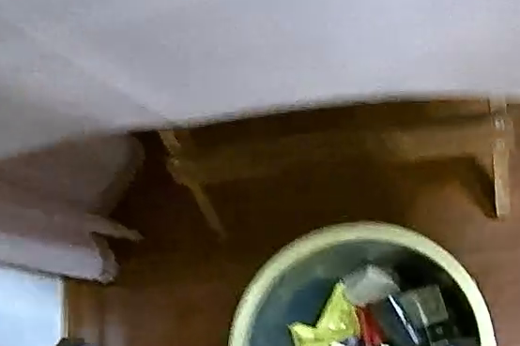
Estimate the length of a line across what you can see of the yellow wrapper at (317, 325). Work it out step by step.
True span ≈ 7.9 cm
Edges: (293, 340), (353, 306)
Span in pixels = √((353 - 293)² + (340 - 306)²) = 69 px
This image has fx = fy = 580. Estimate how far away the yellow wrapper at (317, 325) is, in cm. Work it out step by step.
Distance = focal length × true span / span in pixels = 580 × 7.9 / 69 = 66.4 cm
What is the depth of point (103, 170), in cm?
79.0
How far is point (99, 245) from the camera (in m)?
0.795
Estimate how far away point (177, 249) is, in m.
0.847
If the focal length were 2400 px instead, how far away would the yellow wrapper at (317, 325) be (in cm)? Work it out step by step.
Distance = focal length × true span / span in pixels = 2400 × 7.9 / 69 = 274.8 cm
